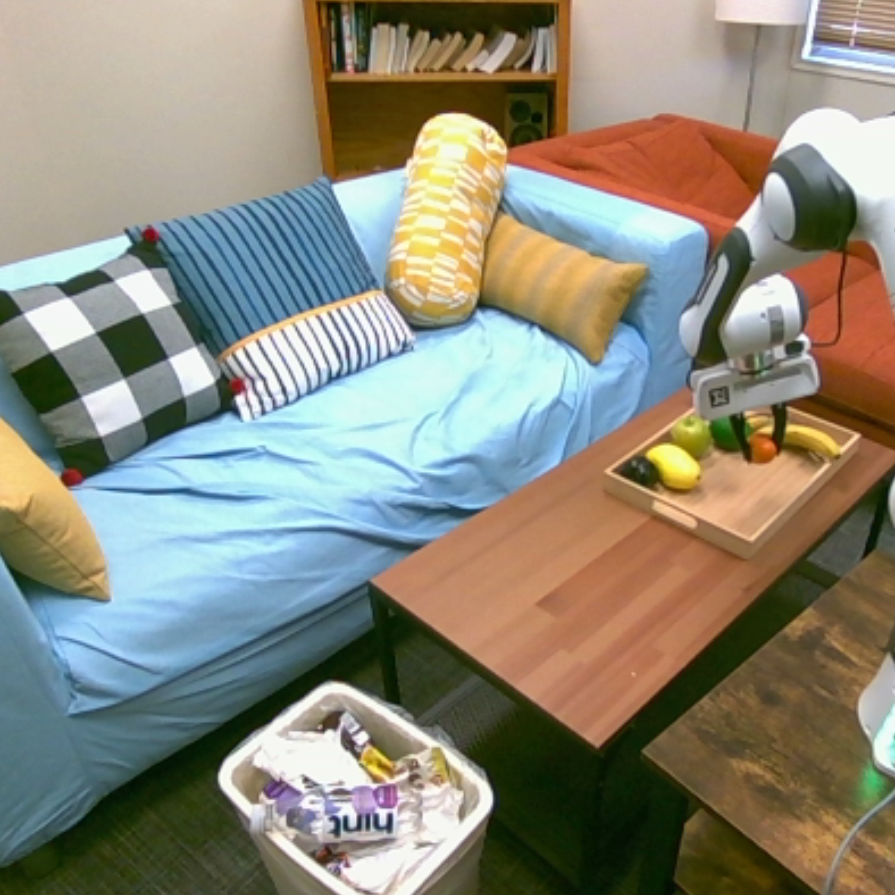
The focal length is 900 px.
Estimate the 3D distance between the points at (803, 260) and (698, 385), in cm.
34.7
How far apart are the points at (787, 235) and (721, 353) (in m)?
0.222
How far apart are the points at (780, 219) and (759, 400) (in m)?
0.420
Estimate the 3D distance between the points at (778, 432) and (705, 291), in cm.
35.1
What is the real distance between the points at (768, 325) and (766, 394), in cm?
19.6
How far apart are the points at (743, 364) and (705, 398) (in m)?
0.081
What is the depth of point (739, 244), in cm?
109.5
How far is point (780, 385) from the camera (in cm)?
141.2
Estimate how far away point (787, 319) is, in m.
1.242
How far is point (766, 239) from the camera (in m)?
1.071
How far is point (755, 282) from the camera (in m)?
1.119
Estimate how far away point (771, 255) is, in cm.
107.7
